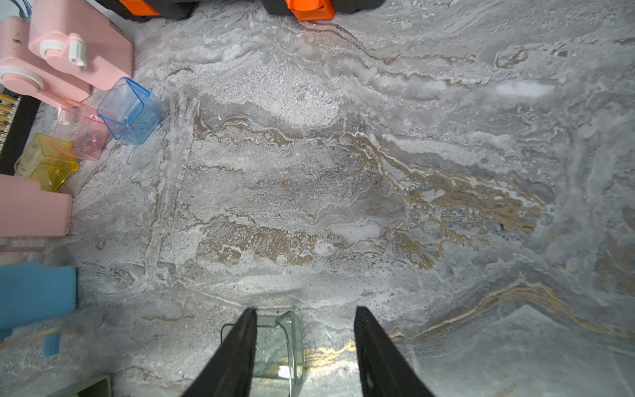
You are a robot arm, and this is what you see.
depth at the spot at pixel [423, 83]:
18 centimetres
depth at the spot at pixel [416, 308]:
16 centimetres
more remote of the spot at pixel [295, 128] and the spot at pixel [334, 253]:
the spot at pixel [295, 128]
